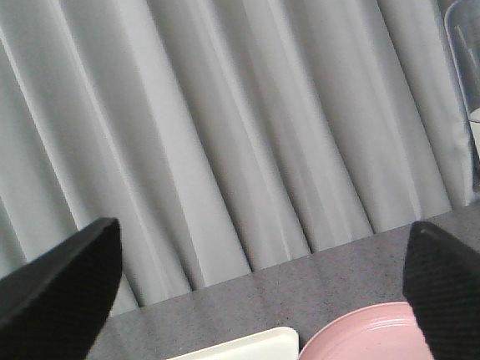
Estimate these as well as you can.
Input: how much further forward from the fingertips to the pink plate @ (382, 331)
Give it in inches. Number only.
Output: 11.2
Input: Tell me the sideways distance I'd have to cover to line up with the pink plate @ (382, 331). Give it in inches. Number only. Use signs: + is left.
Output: -5.7
